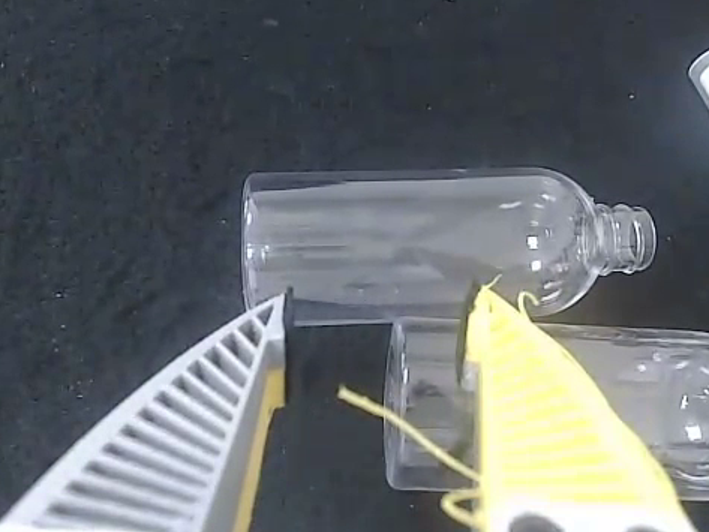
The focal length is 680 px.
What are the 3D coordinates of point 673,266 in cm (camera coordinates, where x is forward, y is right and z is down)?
(21.6, 10.2, 0.0)

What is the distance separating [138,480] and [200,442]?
10 mm

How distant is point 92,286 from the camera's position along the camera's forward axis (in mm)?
210

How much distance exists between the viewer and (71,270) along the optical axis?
0.695 ft

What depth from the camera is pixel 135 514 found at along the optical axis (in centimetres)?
8.4

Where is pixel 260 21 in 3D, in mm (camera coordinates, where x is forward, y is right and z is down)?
(252, -36, -92)

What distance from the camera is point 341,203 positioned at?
0.166 meters

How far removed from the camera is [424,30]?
0.253m

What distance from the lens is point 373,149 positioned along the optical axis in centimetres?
23.1

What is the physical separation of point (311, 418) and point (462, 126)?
0.368ft

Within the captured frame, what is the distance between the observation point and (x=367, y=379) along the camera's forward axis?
0.201 meters

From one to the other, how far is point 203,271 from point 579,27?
0.551 feet

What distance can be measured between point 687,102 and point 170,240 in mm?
187

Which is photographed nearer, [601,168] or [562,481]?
[562,481]

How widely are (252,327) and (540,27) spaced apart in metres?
0.188

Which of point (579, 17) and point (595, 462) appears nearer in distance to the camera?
point (595, 462)

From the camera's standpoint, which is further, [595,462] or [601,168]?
[601,168]

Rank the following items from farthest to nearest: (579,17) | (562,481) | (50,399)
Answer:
(579,17) → (50,399) → (562,481)

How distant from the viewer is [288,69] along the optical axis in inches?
9.59

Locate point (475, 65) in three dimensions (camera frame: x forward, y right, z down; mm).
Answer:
(247, 45, -74)

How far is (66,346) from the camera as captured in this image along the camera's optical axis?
0.665 ft

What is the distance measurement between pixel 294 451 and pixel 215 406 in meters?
0.093

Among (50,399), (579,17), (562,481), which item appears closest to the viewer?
(562,481)
